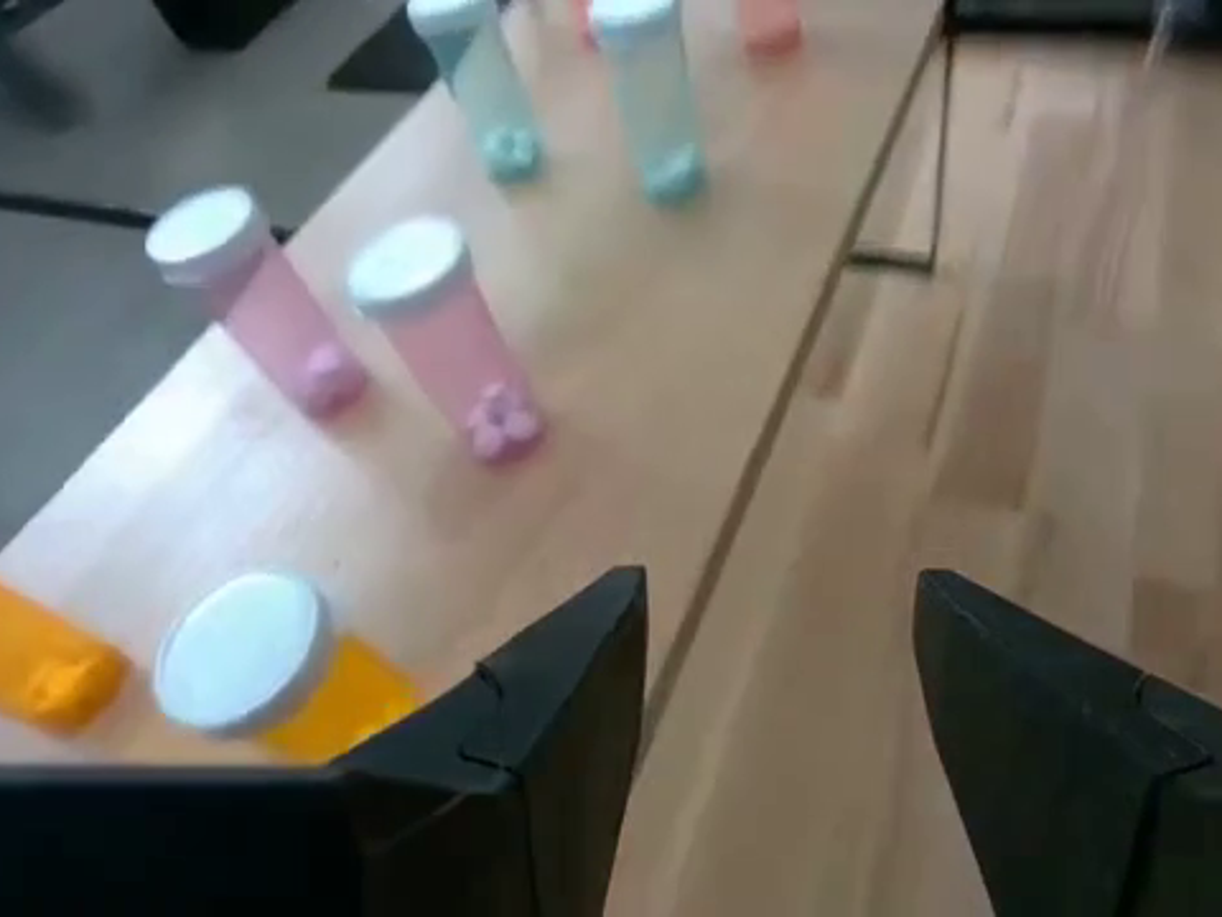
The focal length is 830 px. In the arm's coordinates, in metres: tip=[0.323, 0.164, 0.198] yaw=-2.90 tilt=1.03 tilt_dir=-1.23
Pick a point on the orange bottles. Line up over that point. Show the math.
Orange bottles: pixel (286, 678)
Spot straight below the gripper: (864, 909)
Gap right in the image: about -0.076 m
Gap up in the image: about -0.002 m
Image right, in the arm's axes = (cos(yaw), sin(yaw)) = (cos(-2.90), sin(-2.90)) = (-0.971, -0.239)
Image up, in the arm's axes = (-sin(yaw), cos(yaw)) = (0.239, -0.971)
Move = gap right * image right + gap up * image up = -0.076 * (-0.971, -0.239) + (-0.002) * (0.239, -0.971) = (0.073, 0.020) m
New position = tip + move = (0.323, 0.164) + (0.073, 0.020) = (0.396, 0.184) m
Length of the move = sqrt(0.073^2 + 0.020^2) = 0.076 m
Lined up to begin with (within 0.02 m)? 0.076 >= 0.02, so no
